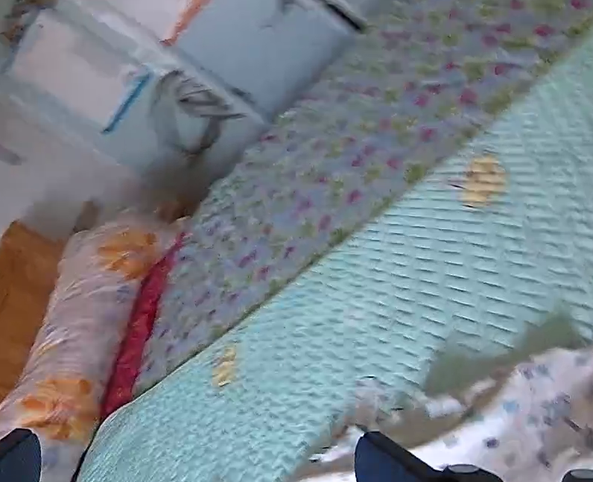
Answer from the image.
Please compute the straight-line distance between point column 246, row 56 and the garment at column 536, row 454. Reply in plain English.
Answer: I get 2.18 metres.
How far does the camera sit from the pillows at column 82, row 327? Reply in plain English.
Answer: It's about 1.43 metres away.
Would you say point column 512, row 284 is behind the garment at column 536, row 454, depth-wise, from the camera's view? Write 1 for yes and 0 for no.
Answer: 1
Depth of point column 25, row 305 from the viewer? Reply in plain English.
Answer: Maybe 1.79 metres.
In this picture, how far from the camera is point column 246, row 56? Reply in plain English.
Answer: Roughly 2.32 metres from the viewpoint.
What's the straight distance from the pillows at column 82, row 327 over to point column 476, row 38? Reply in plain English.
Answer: About 1.21 metres.
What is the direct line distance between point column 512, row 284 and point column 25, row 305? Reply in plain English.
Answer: That's roughly 1.71 metres.
